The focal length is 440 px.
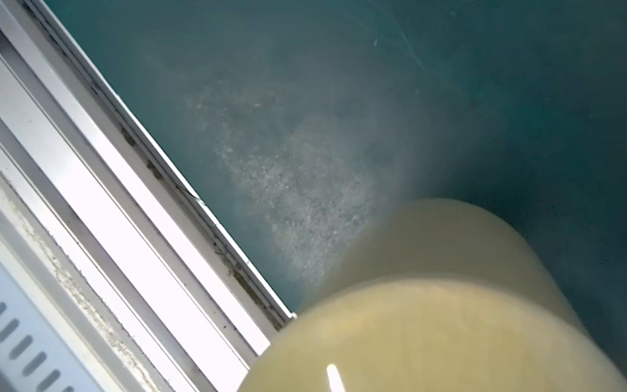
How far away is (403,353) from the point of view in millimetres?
66

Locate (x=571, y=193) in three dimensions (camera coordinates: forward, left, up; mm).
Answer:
(191, -123, 1)

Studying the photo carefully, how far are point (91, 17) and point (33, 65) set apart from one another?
3.8cm

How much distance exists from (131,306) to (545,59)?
0.239m

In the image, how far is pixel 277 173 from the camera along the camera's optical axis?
0.761 feet

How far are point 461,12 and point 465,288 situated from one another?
170mm

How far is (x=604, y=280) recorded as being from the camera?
0.190 meters

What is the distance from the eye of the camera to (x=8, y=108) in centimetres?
26.6

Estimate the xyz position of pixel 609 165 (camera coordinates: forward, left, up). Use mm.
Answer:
(185, -140, 14)

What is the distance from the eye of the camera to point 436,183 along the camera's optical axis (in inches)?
8.24

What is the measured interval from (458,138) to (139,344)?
193 mm

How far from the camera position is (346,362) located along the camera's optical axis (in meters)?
0.069

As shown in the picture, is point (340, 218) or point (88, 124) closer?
point (340, 218)

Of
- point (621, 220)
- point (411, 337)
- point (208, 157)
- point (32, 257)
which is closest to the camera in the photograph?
point (411, 337)

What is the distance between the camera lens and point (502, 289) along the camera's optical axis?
0.066 meters

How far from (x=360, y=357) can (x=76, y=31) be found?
243 mm

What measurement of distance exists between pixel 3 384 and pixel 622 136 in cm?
34.4

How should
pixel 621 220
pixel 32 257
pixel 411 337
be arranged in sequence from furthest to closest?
1. pixel 32 257
2. pixel 621 220
3. pixel 411 337

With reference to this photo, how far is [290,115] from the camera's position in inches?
8.96

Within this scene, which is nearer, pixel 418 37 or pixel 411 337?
pixel 411 337

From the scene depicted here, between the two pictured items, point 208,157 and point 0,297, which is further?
point 0,297

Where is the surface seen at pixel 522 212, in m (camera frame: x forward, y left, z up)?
(0.199, -0.102, -0.007)

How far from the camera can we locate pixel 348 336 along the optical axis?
2.74 inches
